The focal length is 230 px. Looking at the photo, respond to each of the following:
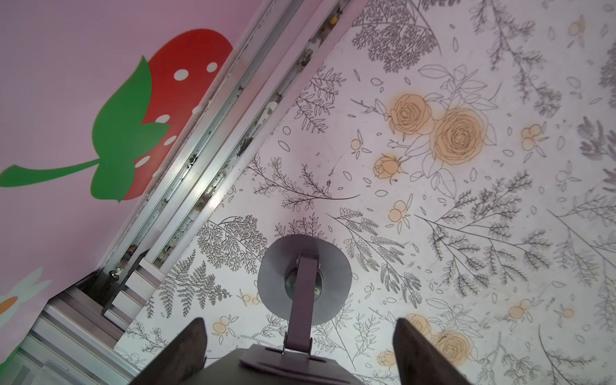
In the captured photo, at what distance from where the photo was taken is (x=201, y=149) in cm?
23.1

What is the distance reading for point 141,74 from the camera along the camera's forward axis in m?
0.140

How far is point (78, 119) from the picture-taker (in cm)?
12.3

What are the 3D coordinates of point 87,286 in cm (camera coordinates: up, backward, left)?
(-10.4, -26.7, 26.2)

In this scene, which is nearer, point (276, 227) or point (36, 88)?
point (36, 88)

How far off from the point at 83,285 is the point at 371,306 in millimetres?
324

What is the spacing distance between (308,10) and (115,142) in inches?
7.02

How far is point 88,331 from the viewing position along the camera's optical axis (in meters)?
0.234

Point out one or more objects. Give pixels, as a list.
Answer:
- phone [265, 379]

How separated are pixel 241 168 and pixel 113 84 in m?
0.093

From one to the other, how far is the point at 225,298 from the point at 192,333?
0.153 meters

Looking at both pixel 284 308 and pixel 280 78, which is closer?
pixel 280 78

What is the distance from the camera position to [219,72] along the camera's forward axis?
0.212 meters

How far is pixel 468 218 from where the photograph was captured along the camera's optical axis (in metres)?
0.195

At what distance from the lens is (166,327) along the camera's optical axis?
228 millimetres

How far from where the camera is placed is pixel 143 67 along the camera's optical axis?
138 mm

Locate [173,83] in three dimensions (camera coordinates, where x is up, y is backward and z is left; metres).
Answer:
(0.074, -0.170, 0.099)

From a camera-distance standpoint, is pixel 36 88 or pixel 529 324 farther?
pixel 529 324
